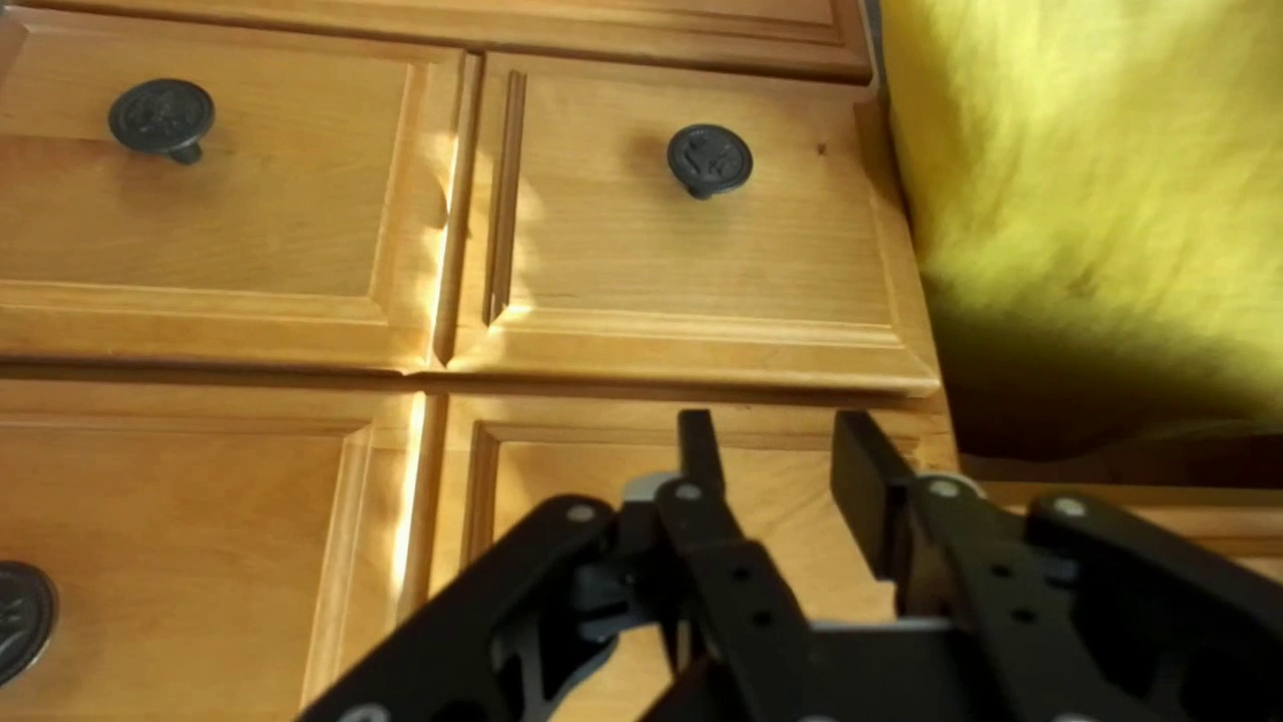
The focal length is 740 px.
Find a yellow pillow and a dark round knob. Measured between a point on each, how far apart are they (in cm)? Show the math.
Yellow pillow: at (1093, 231), depth ≈ 26.3 cm
Dark round knob: at (710, 154), depth ≈ 26.1 cm
Offset across the image ≈ 14.0 cm
Depth offset = 26.3 - 26.1 = 0.2 cm
Straight-line distance = sqrt(offset across the image^2 + depth offset^2) = sqrt(14.0^2 + 0.2^2) = 14.0 cm
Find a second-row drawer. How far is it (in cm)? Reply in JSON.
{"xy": [692, 260], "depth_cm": 26.5}
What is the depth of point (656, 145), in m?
0.285
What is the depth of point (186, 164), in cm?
25.3
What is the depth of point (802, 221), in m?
0.279
